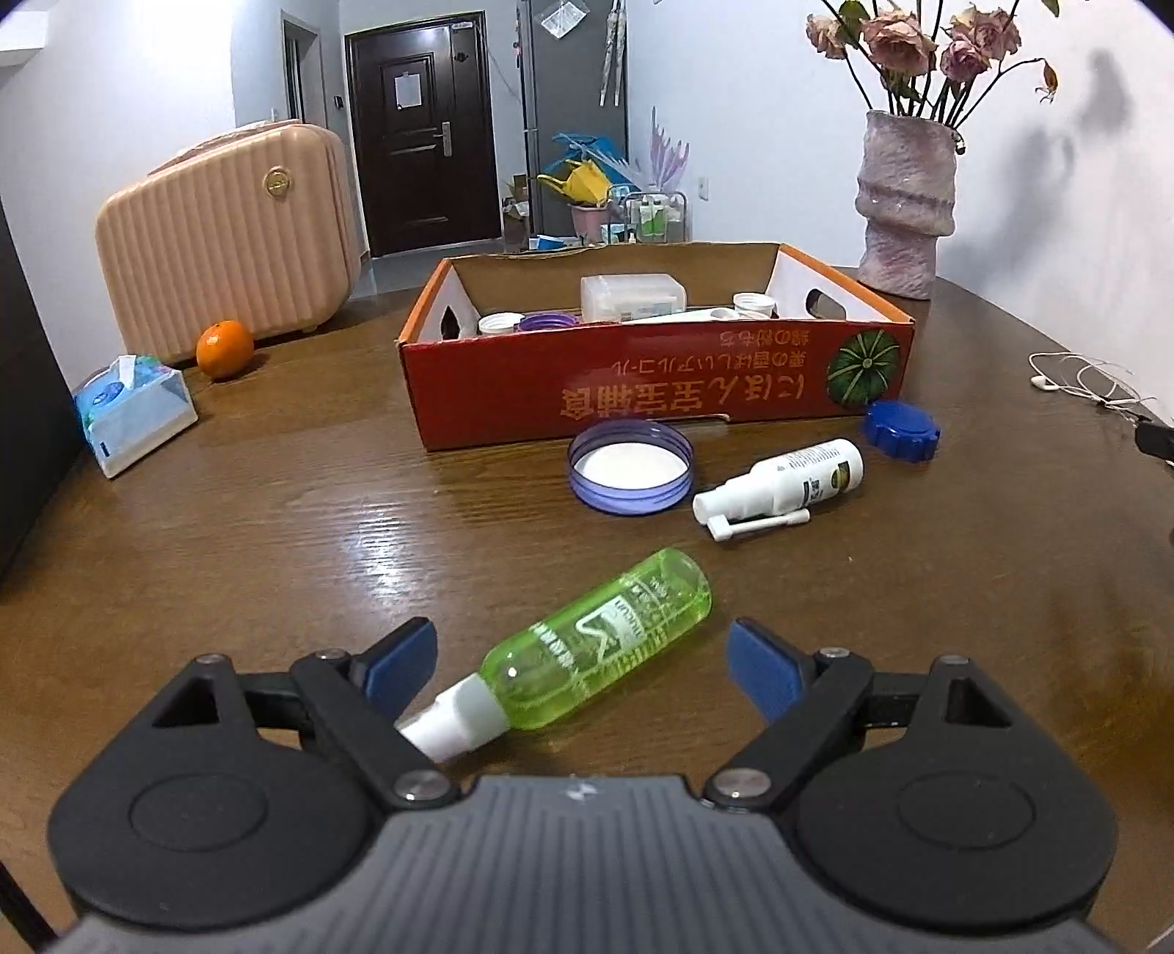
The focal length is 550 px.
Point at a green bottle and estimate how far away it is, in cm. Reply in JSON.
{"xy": [556, 664], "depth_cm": 16.6}
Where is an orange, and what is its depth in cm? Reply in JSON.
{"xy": [226, 346], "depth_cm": 43.7}
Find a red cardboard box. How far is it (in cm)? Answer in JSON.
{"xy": [523, 385], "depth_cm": 30.1}
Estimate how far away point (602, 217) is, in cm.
233.5
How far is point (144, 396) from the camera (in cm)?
33.4
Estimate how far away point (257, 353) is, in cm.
50.5
